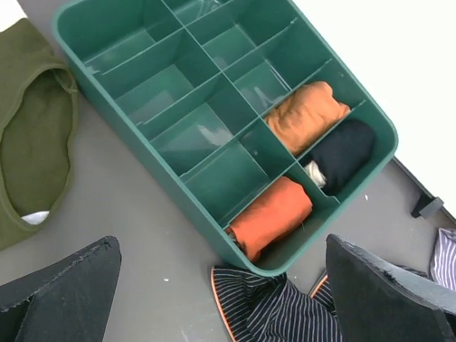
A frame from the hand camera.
The dark cloth seen at column 344, row 150: how far in front of the fingers, along the direction the hand points, in millimeters? approx. 206 millimeters
The gripper needs to line up with the dark cloth seen at column 344, row 150; what side-to-side move does that take, in millimeters? right 133 millimeters
